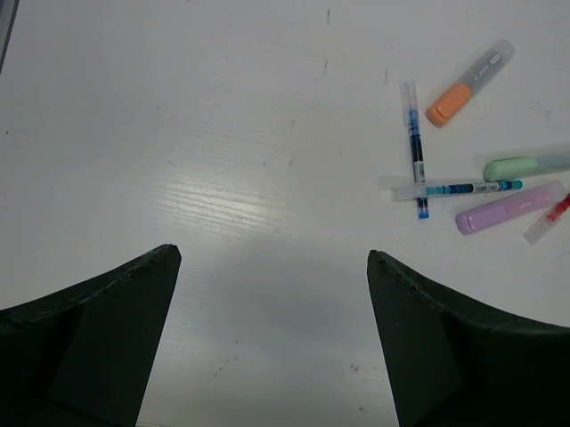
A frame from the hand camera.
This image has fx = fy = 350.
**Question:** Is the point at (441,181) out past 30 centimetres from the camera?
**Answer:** yes

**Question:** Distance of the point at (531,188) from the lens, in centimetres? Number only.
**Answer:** 36.5

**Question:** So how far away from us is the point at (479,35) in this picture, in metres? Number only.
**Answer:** 0.370

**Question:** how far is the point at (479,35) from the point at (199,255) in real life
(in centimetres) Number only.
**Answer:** 37.2

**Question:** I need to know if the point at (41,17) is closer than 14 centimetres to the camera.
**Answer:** no

